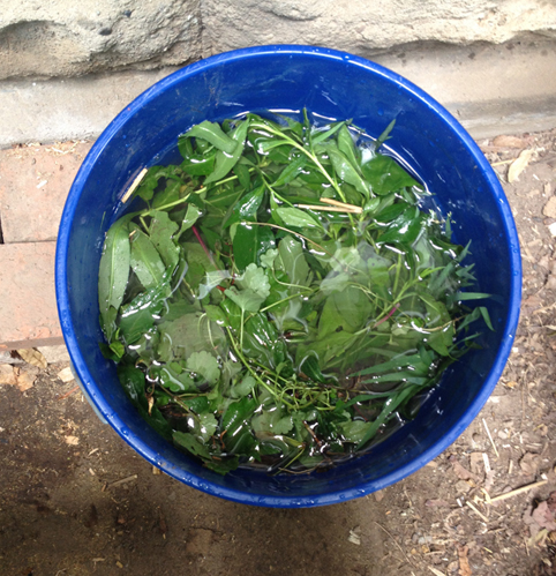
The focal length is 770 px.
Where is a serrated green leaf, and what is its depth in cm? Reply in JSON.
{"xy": [113, 270], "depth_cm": 51.3}
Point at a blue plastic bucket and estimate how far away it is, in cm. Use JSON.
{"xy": [333, 102], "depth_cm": 53.4}
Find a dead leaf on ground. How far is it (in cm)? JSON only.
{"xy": [509, 142], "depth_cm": 63.0}
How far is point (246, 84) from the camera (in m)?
0.513
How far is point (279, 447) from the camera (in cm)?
52.2
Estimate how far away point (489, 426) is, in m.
0.604
